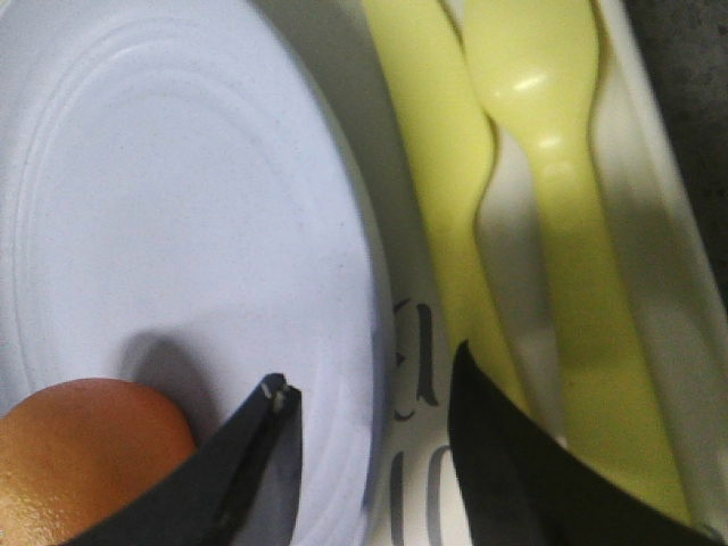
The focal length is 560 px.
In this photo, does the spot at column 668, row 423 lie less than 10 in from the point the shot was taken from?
yes

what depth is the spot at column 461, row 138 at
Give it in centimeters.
The camera is 12.7 cm from the spot at column 461, row 138.

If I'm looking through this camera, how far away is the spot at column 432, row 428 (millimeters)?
142 mm.

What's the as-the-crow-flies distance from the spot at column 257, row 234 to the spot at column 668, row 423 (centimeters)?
Around 11.4 cm, point to point.

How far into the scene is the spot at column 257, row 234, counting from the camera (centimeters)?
It's 16.7 cm away.

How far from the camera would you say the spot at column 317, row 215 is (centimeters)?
It's 15.3 cm away.

